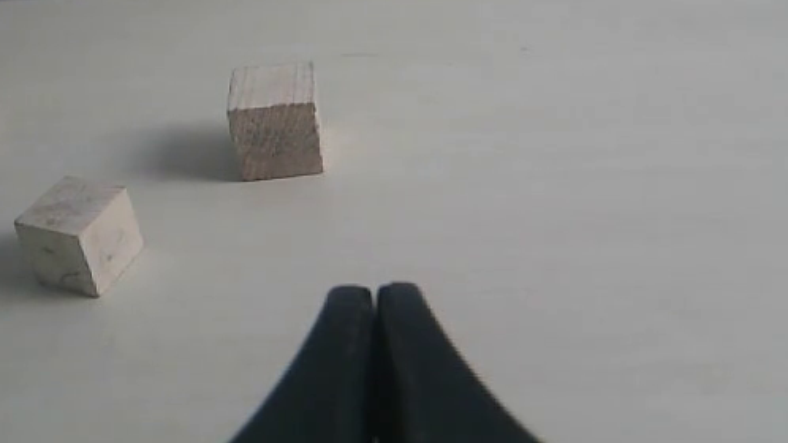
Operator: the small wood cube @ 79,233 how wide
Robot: Roughly 6.1 centimeters
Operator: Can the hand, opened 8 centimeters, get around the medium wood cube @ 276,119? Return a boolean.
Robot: True
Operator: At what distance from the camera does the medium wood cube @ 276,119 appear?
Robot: Roughly 43.1 centimeters
